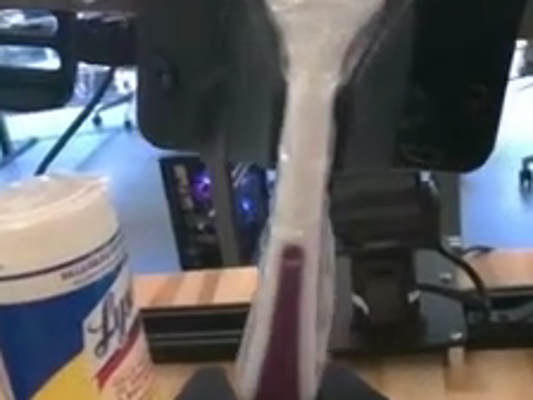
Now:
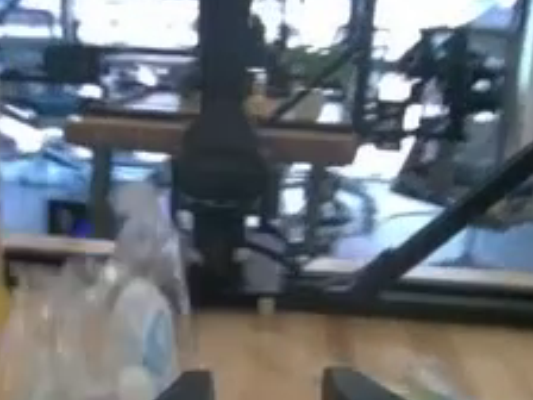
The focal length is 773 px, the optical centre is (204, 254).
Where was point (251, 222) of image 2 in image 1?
[421, 258]
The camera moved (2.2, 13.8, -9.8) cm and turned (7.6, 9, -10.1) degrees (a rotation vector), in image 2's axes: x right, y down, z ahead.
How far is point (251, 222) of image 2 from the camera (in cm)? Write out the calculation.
Match in image 1: (421, 258)
Lens distortion: small
Corrected for the turn = (421, 258) rotated by (-7.6, -9, 10.1) degrees = (284, 386)
Disparity in y = 386 − 222 = 164 px
Pixels from centre = 386 − 254 = 132 px
Depth = (focal length × move down − pixels from centre × move ahead) / disparity = (773 × 13.8 − 132 × (-9.8)) / 164 = (10667.4 − (-1293.6)) / 164 = 11961 / 164 = 72.9 cm
